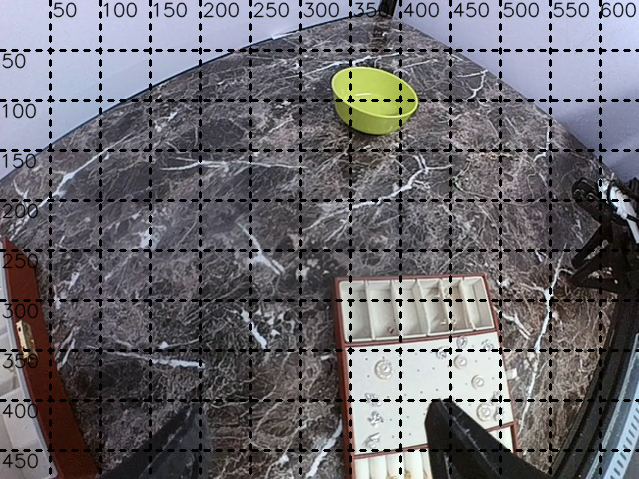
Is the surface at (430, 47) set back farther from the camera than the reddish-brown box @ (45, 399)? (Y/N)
Y.

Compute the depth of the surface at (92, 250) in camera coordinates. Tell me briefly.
The depth is 30.7 cm.

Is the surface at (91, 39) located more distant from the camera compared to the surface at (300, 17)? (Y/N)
N.

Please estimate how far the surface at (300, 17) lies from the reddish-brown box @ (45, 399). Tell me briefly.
72.8 cm or so.

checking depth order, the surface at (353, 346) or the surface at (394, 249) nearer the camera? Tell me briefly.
The surface at (353, 346) is closer to the camera.

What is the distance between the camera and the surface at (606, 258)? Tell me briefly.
27.9 cm.

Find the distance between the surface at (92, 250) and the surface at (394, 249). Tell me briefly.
It's about 31.5 cm.

